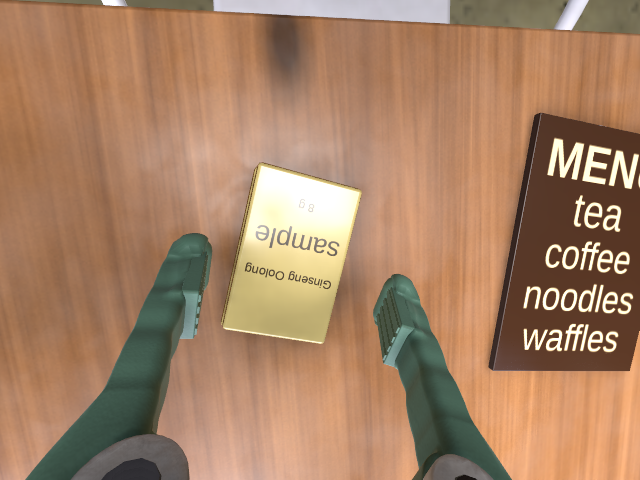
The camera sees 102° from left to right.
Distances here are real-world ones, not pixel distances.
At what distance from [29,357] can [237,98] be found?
0.210 m

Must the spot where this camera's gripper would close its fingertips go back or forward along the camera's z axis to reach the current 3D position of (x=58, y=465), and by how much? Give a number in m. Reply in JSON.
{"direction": "back", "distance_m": 0.091}

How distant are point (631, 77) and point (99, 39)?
0.391 metres

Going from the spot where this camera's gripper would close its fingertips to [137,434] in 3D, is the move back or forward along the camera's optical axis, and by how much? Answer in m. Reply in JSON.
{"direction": "back", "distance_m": 0.083}

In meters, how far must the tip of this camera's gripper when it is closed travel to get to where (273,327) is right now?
0.057

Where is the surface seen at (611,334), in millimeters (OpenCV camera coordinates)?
(264, 85, 236)

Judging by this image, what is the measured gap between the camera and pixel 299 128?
176mm

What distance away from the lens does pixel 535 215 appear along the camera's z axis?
0.208 meters

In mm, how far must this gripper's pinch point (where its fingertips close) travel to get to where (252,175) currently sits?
83

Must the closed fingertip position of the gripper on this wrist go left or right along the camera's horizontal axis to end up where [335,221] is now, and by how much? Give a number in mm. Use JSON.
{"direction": "right", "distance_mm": 21}

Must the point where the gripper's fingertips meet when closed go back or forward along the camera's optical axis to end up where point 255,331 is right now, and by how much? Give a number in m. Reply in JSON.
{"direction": "forward", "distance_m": 0.037}

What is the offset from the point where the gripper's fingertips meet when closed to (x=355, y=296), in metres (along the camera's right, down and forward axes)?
(0.037, 0.022, 0.063)

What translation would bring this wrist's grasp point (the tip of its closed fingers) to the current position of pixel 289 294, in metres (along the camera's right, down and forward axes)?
(-0.010, 0.015, 0.038)

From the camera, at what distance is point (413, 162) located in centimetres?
19.2

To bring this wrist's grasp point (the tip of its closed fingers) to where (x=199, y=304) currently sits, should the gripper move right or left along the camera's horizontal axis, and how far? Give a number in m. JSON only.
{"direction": "left", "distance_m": 0.033}

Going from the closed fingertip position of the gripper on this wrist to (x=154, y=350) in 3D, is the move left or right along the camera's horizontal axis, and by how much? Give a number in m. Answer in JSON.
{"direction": "left", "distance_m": 0.032}

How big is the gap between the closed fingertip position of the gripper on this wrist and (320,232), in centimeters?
4.6

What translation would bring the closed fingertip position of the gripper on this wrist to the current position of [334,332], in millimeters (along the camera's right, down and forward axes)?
(21, 49, 64)

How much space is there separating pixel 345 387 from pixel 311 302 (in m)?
0.083

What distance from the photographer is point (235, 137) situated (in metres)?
0.170
